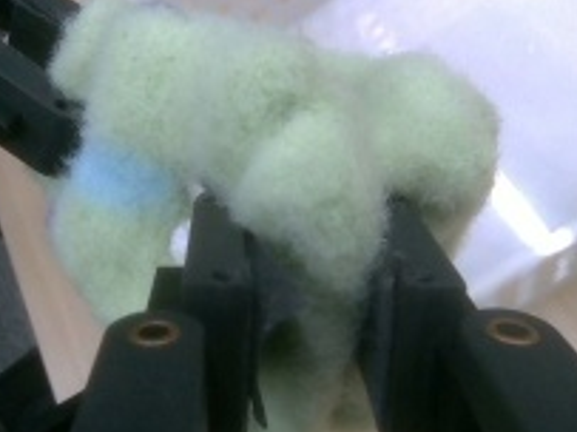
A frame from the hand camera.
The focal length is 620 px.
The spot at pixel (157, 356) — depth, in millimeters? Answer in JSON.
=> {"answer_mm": 63}
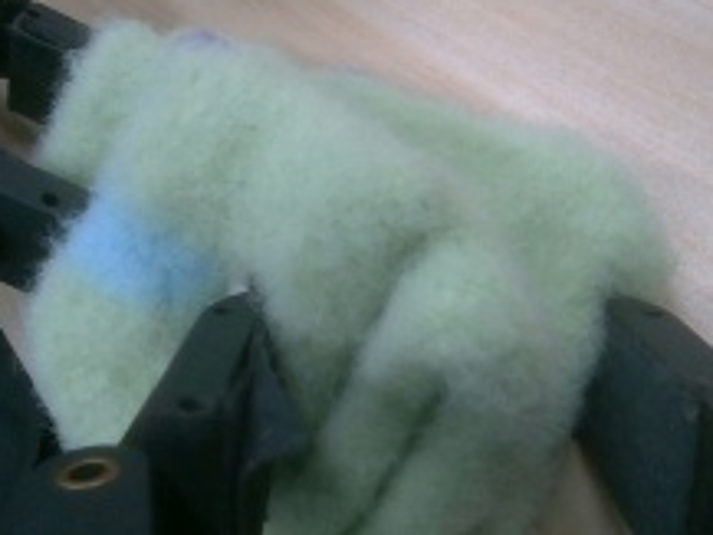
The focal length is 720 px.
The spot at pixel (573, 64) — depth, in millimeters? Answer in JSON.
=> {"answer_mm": 134}
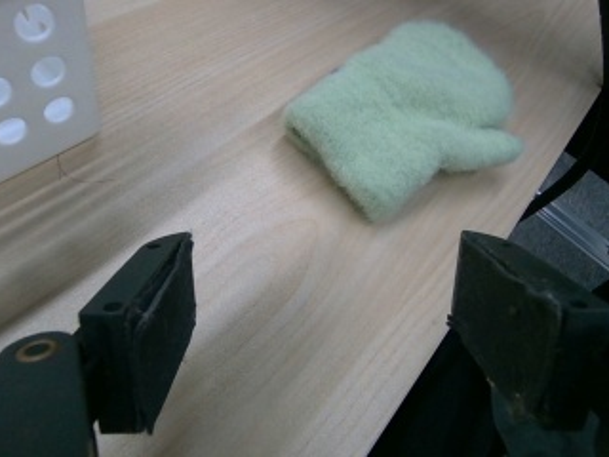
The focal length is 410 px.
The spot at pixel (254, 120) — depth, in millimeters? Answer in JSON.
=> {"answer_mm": 175}
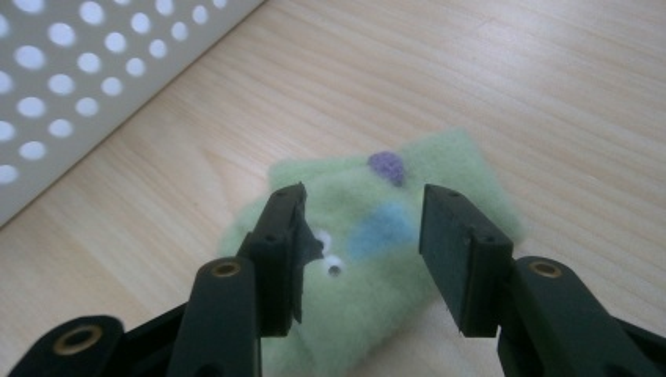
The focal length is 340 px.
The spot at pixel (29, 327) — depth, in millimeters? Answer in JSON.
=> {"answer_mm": 144}
